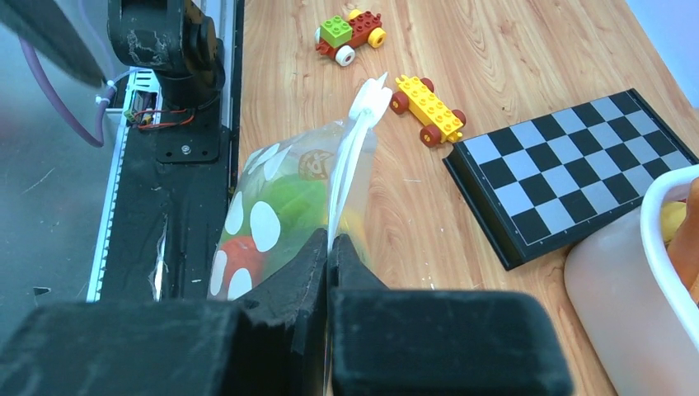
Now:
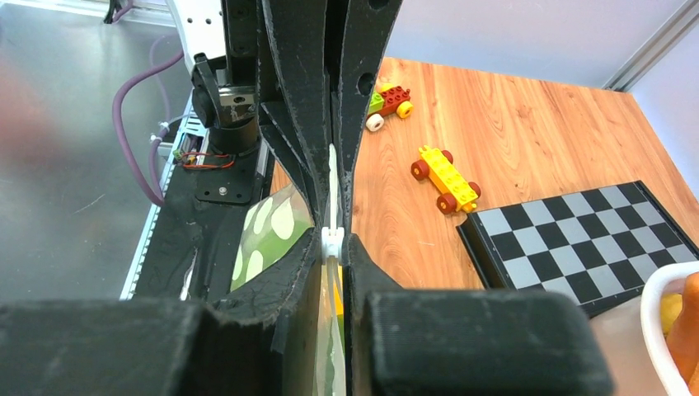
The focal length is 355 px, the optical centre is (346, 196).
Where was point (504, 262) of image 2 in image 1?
[495, 190]
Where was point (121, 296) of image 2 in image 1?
[92, 275]
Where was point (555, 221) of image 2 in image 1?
[545, 141]
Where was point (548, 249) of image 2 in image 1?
[540, 172]
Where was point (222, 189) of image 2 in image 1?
[184, 148]
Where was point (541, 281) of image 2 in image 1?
[534, 206]
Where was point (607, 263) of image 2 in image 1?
[601, 179]
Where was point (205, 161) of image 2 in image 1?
[162, 119]
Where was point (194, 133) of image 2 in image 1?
[146, 89]
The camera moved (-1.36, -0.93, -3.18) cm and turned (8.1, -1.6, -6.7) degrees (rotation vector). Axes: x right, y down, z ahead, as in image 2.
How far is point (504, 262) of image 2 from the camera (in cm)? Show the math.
Same point in image 1: (495, 190)
Lens distortion: small
Without the rotation = (495, 190) rotated by (-8.1, 1.6, 6.7) degrees = (505, 259)
Disparity in y = 259 - 262 = -3 px, too small to triangulate
Estimated depth ~ 42.8 cm
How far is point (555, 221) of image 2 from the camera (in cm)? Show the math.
Same point in image 1: (545, 141)
Lens distortion: small
Without the rotation = (545, 141) rotated by (-8.1, 1.6, 6.7) degrees = (559, 215)
Disparity in y = 215 - 221 = -6 px, too small to triangulate
Estimated depth ~ 47.3 cm
